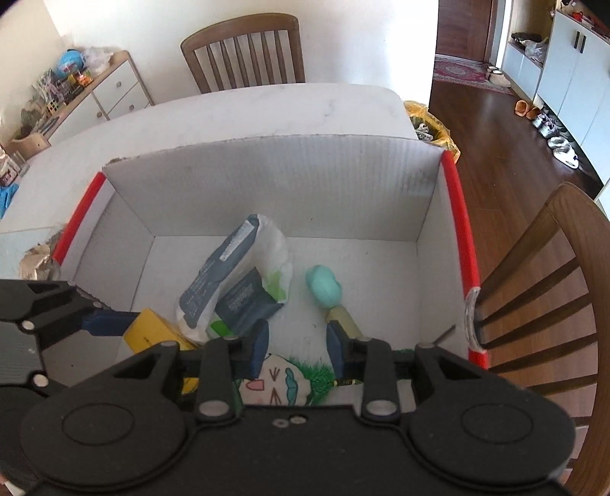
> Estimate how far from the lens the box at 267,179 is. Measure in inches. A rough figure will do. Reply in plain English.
From where the picture was taken, the box at 267,179 is about 8 inches away.
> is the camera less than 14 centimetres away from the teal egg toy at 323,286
no
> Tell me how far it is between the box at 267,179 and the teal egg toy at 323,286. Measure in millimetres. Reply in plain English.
The distance from the box at 267,179 to the teal egg toy at 323,286 is 89 millimetres.
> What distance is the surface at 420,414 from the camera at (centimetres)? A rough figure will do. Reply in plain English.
From where the picture was taken, the surface at 420,414 is about 5 centimetres away.
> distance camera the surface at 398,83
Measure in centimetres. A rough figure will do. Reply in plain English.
In this image, the depth of the surface at 398,83 is roughly 98 centimetres.
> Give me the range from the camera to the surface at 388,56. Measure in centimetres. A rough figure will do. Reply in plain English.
Measured from the camera, the surface at 388,56 is 88 centimetres away.
